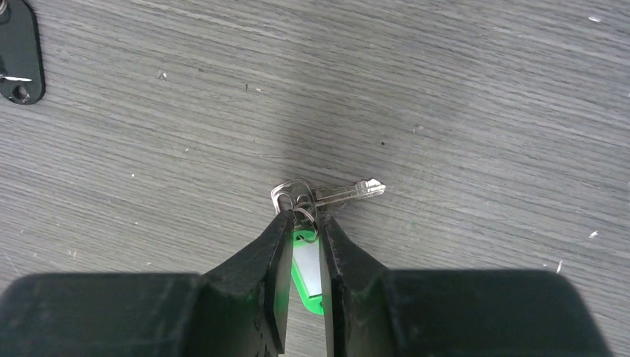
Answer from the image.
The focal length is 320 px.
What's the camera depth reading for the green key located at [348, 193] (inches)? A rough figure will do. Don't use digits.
six inches
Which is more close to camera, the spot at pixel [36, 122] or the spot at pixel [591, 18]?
the spot at pixel [591, 18]
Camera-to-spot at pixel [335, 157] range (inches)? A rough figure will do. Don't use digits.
six inches
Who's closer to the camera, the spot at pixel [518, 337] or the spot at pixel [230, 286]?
the spot at pixel [518, 337]
